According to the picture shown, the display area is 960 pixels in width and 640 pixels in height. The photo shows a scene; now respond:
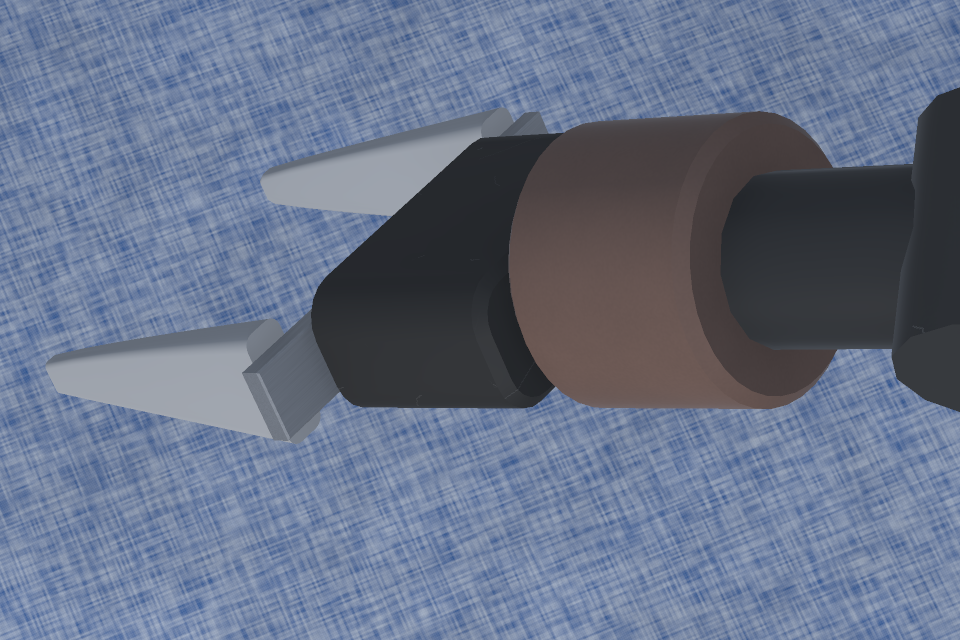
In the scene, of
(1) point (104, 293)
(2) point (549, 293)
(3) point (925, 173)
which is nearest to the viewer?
(3) point (925, 173)

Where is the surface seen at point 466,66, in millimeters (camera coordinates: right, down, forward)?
(-5, -94, 1366)

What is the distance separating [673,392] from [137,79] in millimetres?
539

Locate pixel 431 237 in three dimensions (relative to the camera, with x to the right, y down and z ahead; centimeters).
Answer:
(-1.2, -2.0, 90.6)

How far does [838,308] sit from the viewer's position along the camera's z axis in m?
0.829

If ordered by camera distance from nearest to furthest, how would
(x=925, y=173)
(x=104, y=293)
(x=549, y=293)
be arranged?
(x=925, y=173)
(x=549, y=293)
(x=104, y=293)

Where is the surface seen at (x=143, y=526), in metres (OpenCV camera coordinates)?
(-0.118, 0.072, 1.293)

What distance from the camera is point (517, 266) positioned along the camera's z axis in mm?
870

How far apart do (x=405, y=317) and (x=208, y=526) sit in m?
0.422

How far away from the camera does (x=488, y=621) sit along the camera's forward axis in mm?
1280

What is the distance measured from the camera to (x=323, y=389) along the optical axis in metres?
0.912

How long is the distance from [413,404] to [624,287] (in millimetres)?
78

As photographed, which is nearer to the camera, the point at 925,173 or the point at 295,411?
the point at 925,173

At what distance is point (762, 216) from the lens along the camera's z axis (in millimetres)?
842

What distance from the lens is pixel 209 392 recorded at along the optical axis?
924mm

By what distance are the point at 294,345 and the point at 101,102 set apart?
47.1 cm

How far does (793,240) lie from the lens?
32.82 inches

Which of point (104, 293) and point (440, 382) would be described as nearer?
point (440, 382)

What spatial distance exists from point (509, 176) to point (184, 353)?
92 mm

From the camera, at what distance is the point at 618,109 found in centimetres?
136.0

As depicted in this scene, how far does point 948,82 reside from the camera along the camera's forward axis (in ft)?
4.481
